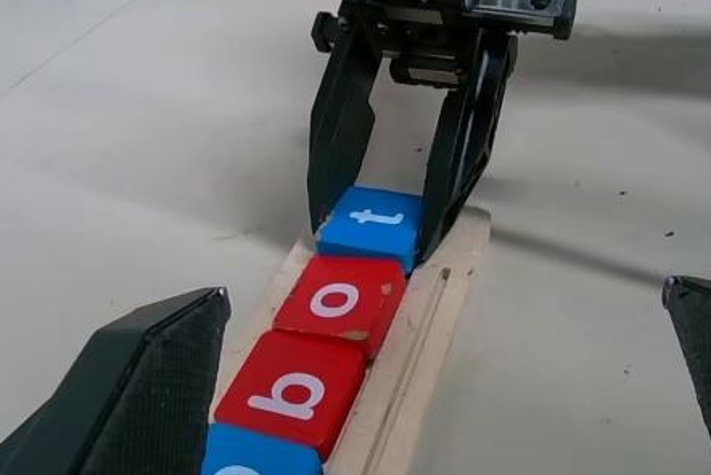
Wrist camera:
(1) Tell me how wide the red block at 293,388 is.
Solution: 3.2 cm.
